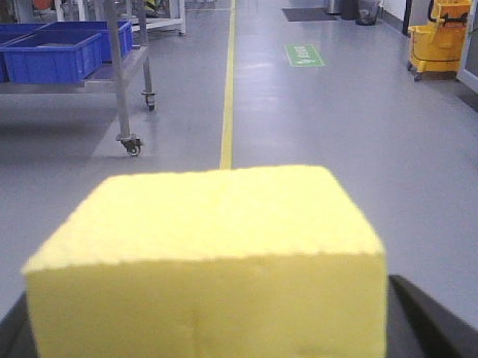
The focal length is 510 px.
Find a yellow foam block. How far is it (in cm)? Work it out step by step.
Position in the image: (208, 303)
Edges: (29, 301), (384, 301)
Apparent size = 384 - 29 = 355 px
Physical size ~ 5.4 cm
Depth = focal length * physical size / apparent size = 510 * 5.4 / 355 = 7.8 cm
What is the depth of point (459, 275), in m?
1.626
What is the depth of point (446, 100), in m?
3.015
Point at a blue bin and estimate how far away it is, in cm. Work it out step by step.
Position in the image: (49, 57)
Edges: (4, 56), (100, 56)
Apparent size = 100 - 4 = 96 px
Physical size ~ 44.5 cm
Depth = focal length * physical size / apparent size = 510 * 44.5 / 96 = 236.4 cm
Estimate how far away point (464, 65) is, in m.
2.904
